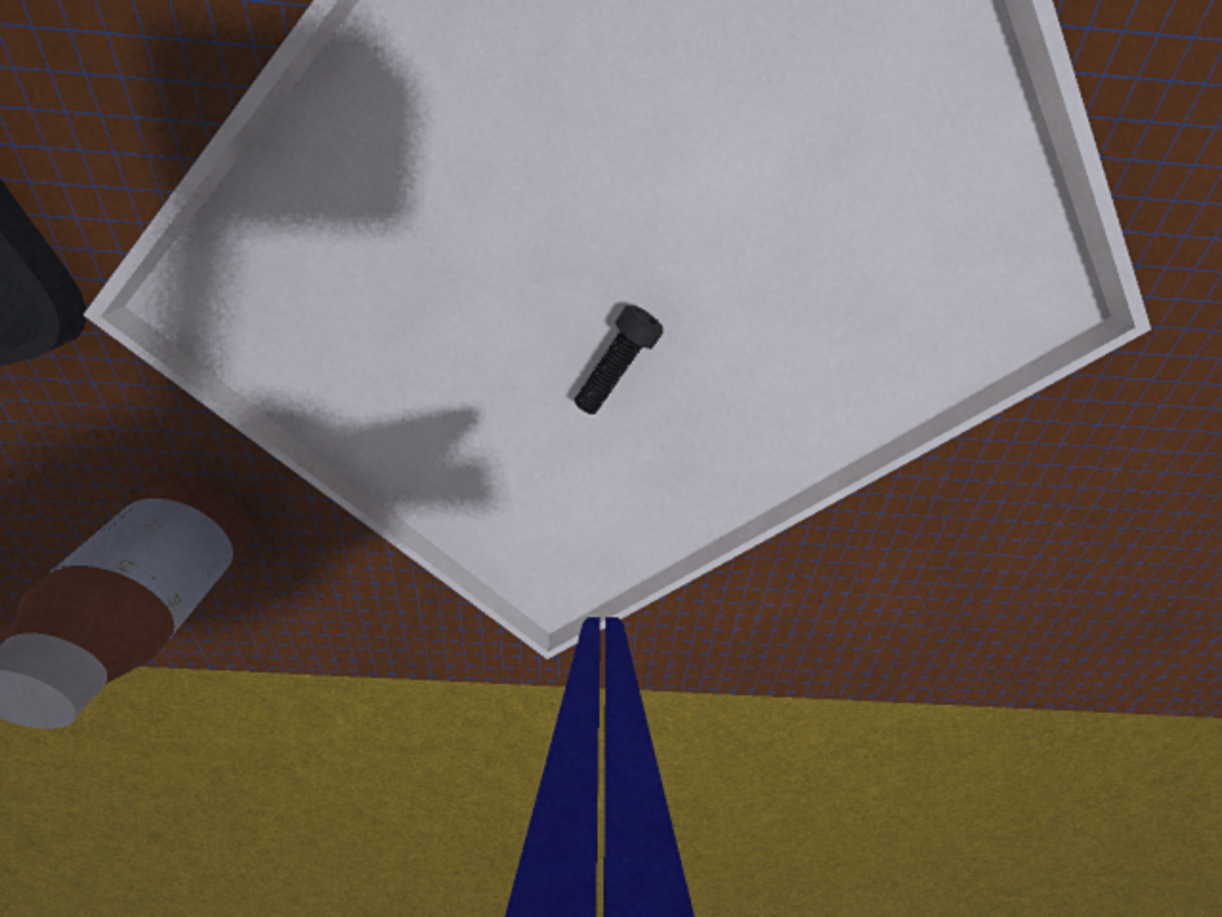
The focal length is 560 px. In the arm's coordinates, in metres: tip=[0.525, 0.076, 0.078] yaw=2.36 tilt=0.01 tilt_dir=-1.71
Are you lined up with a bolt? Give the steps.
Bolt: pixel (619, 356)
Where the gripper would land: (608, 373)
Gap right in the image ≈ 0.004 m
Gap up in the image ≈ 0.006 m
Image right, in the arm's axes = (cos(yaw), sin(yaw)) = (cos(2.36), sin(2.36)) = (-0.710, 0.704)
Image up, in the arm's axes = (-sin(yaw), cos(yaw)) = (-0.704, -0.710)
Move = gap right × image right + gap up × image up = 0.004 × (-0.710, 0.704) + 0.006 × (-0.704, -0.710) = (-0.007, -0.001) m
Goal = tip + move = (0.525, 0.076) + (-0.007, -0.001) = (0.518, 0.075) m
Length of the move = √((-0.007)² + (-0.001)²) = 0.007 m
Lined up (within 0.02 m)? 0.007 < 0.02, so yes
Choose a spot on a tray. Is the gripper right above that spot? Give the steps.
Tray: pixel (590, 180)
Where the gripper would land: (608, 373)
Gap right in the image ≈ -0.005 m
Gap up in the image ≈ 0.058 m
Image right, in the arm's axes = (cos(yaw), sin(yaw)) = (cos(2.36), sin(2.36)) = (-0.710, 0.704)
Image up, in the arm's axes = (-sin(yaw), cos(yaw)) = (-0.704, -0.710)
Move = gap right × image right + gap up × image up = -0.005 × (-0.710, 0.704) + 0.058 × (-0.704, -0.710) = (-0.037, -0.045) m
Goal = tip + move = (0.525, 0.076) + (-0.037, -0.045) = (0.488, 0.031) m
Length of the move = √((-0.037)² + (-0.045)²) = 0.058 m
Lined up (within 0.02 m)? 0.058 ≥ 0.02, so no
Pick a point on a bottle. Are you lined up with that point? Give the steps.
Bottle: pixel (117, 598)
Where the gripper would land: (608, 373)
Gap right in the image ≈ -0.162 m
Gap up in the image ≈ -0.062 m
Image right, in the arm's axes = (cos(yaw), sin(yaw)) = (cos(2.36), sin(2.36)) = (-0.710, 0.704)
Image up, in the arm's axes = (-sin(yaw), cos(yaw)) = (-0.704, -0.710)
Move = gap right × image right + gap up × image up = -0.162 × (-0.710, 0.704) + (-0.062) × (-0.704, -0.710) = (0.159, -0.070) m
Goal = tip + move = (0.525, 0.076) + (0.159, -0.070) = (0.684, 0.006) m
Length of the move = √(0.159² + (-0.070)²) = 0.174 m
Lined up (within 0.02 m)? 0.174 ≥ 0.02, so no
